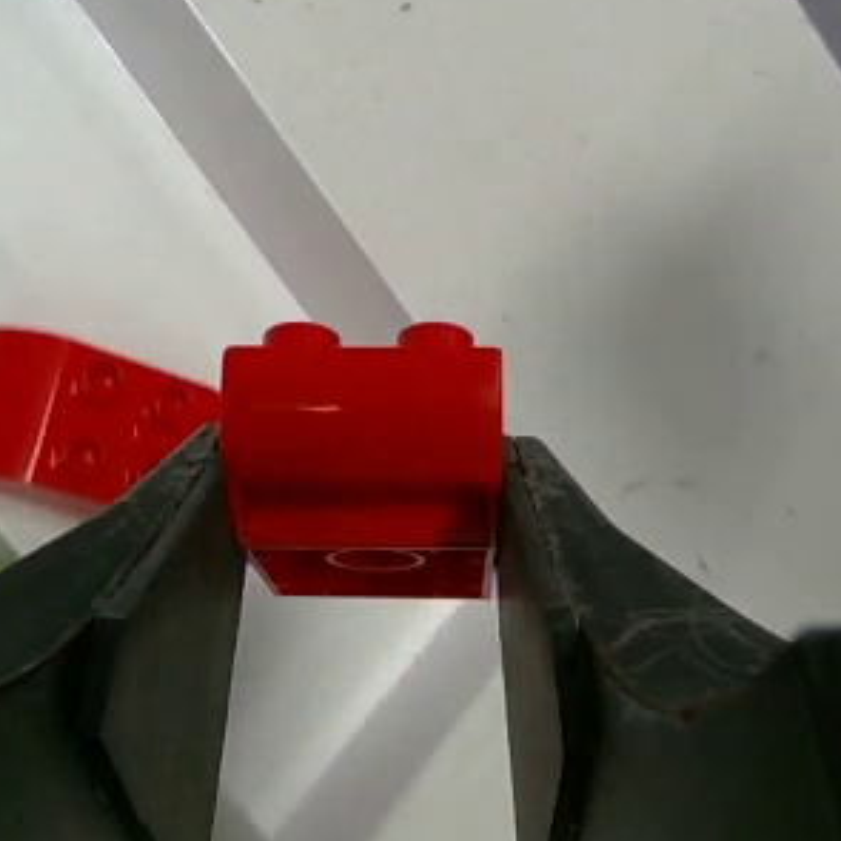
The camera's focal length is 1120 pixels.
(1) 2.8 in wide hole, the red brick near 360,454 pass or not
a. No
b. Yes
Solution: b. Yes
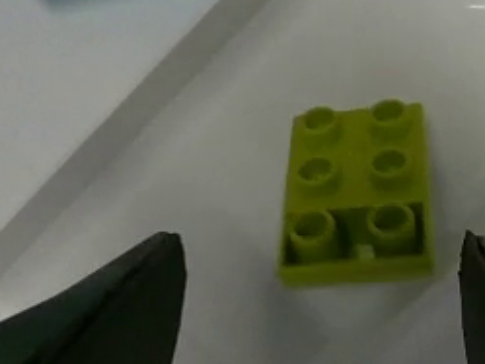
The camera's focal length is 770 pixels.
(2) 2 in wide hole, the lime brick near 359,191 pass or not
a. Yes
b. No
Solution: a. Yes
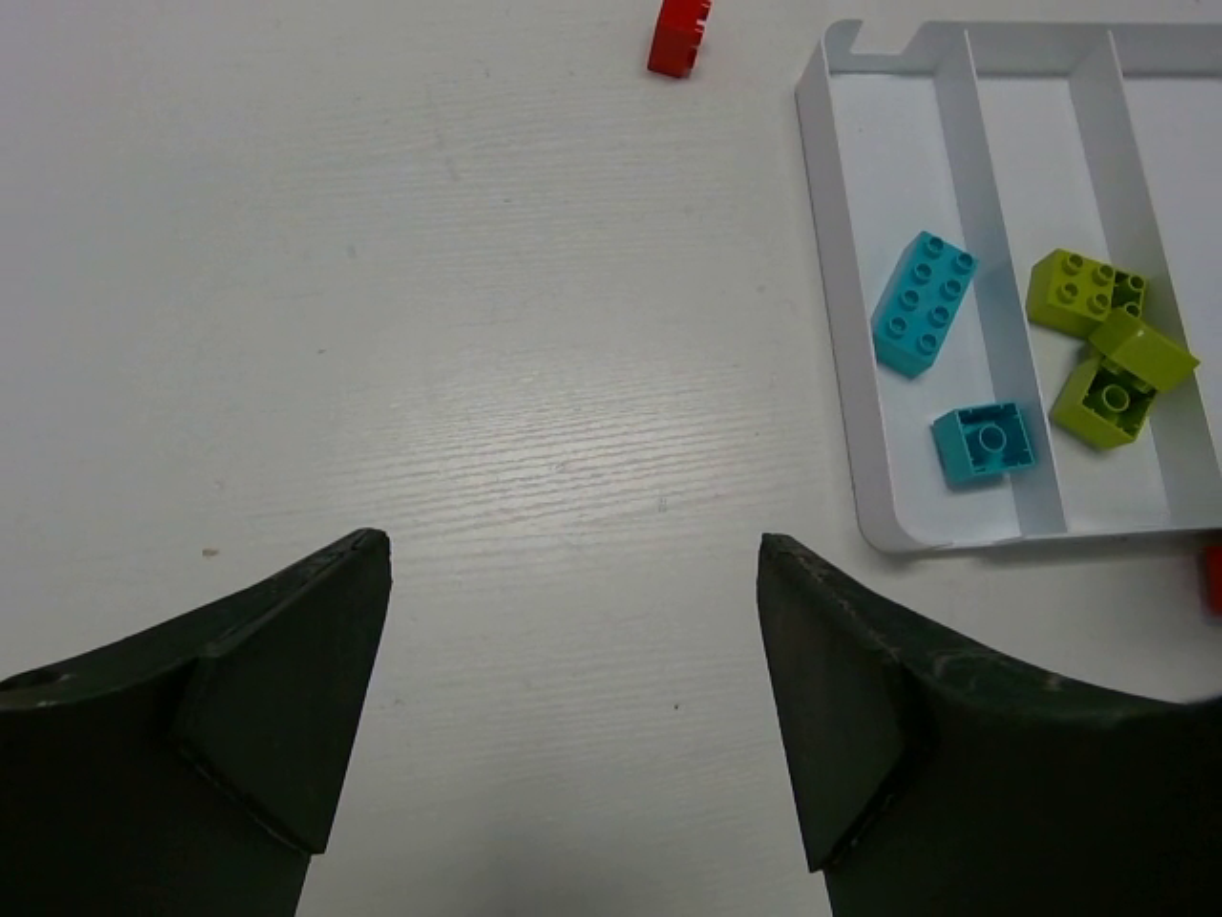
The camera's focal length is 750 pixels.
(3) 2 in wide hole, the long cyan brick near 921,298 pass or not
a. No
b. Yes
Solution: b. Yes
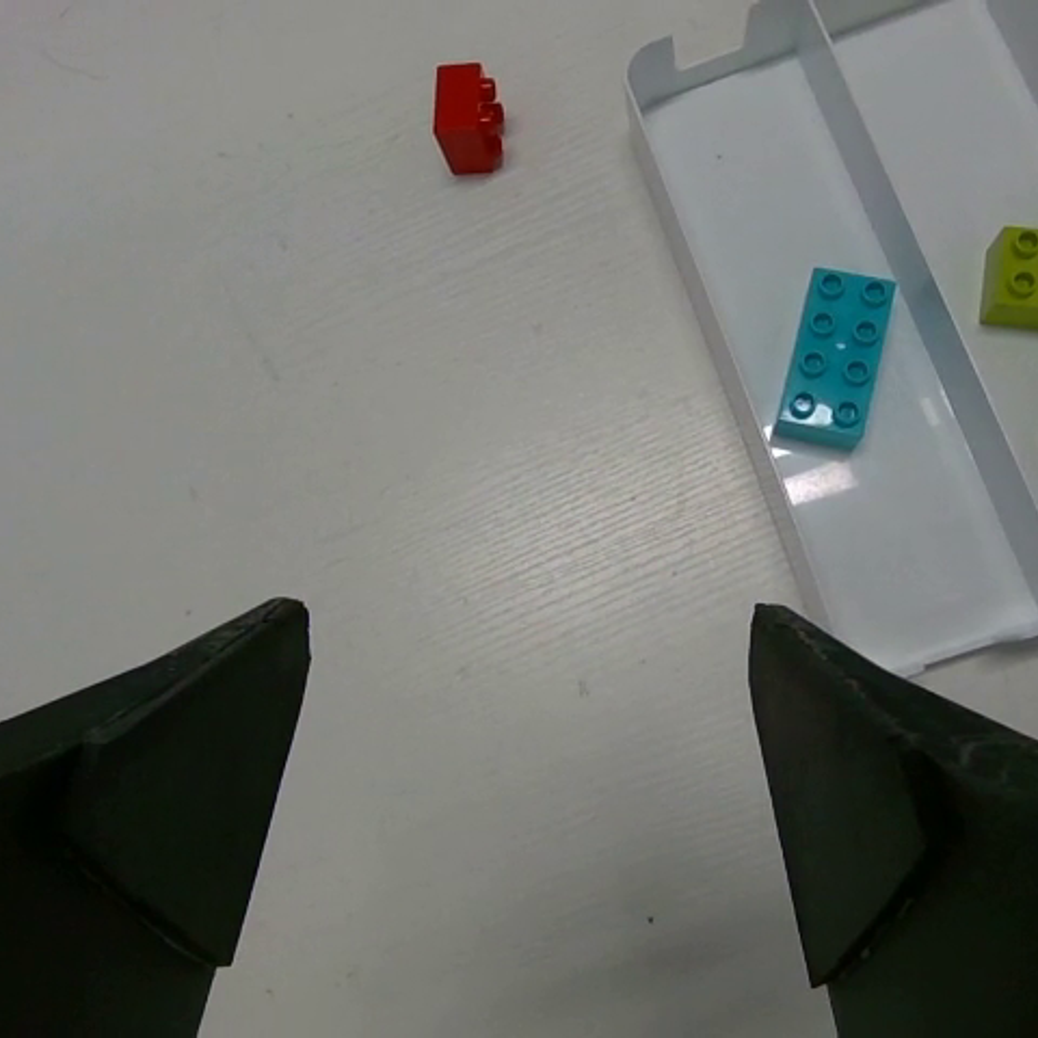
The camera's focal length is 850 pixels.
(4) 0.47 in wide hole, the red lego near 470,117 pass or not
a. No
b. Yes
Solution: a. No
